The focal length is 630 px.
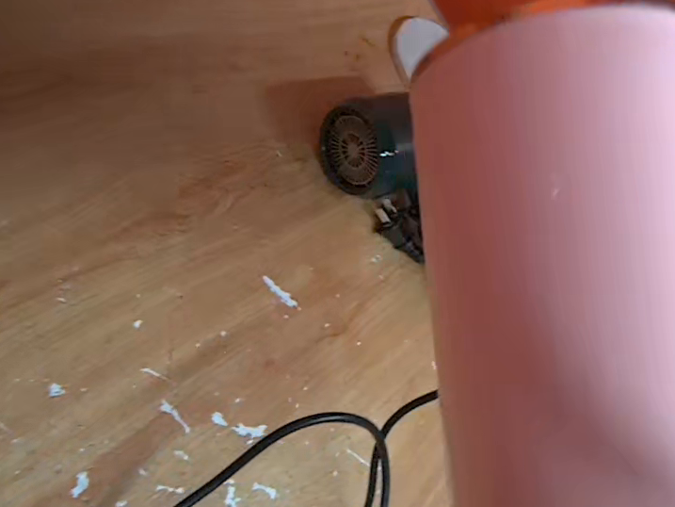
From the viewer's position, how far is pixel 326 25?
59.9 centimetres

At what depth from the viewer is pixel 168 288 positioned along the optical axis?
1.365ft

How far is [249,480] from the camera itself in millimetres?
397

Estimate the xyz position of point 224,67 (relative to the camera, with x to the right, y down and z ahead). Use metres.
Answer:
(-0.073, -0.126, 0.509)

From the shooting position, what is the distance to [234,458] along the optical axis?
396mm

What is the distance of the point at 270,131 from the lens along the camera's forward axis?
0.51 metres

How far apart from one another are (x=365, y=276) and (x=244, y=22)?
0.21m

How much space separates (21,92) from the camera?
0.41 meters

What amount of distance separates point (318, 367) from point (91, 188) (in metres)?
0.16

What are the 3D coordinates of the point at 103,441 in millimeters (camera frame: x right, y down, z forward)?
(-109, 88, 365)

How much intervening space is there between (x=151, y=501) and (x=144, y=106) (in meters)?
0.23

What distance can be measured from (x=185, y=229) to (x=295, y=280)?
75 mm

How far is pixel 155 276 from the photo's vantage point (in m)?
0.42

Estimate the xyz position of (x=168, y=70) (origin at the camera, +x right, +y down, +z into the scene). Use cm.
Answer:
(-10.3, -11.3, 47.8)

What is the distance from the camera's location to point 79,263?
0.40 m

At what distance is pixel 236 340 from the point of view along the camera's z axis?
427 mm

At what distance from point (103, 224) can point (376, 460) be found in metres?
0.21

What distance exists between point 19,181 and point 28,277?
0.05 meters
